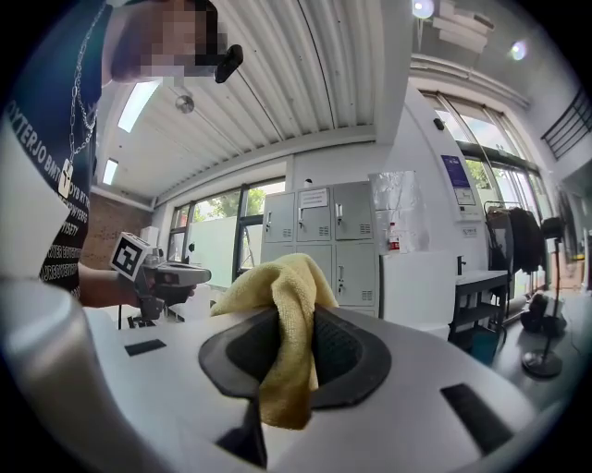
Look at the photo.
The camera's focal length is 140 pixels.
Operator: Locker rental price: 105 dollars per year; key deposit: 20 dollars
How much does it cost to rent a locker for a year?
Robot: 105 dollars
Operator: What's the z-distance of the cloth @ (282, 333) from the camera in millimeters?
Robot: That's 90 millimeters.
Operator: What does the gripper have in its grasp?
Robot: It is holding a yellow cloth.
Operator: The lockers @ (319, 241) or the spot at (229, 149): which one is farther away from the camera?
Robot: The spot at (229, 149) is further.
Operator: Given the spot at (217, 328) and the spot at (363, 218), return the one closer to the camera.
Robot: Closer: the spot at (217, 328)
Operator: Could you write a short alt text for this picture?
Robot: A fisheye view from a gripper in a bright room, with a person standing on the left and grey lockers in the background.
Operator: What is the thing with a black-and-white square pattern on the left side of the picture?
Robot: It is a handheld device with a square black-and-white marker on it, held by the person.
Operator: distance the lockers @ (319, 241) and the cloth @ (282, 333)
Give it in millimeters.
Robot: Just about 944 millimeters.
